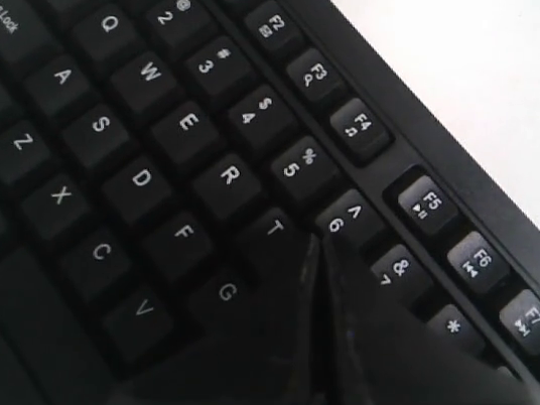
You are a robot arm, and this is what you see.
Prompt: Which way and how far, horizontally and vertically, to line the fingers up with the keyboard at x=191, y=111?
Response: left by 35 mm; up by 37 mm

Prompt: How far from the camera would you say the keyboard is?
Response: ~137 mm

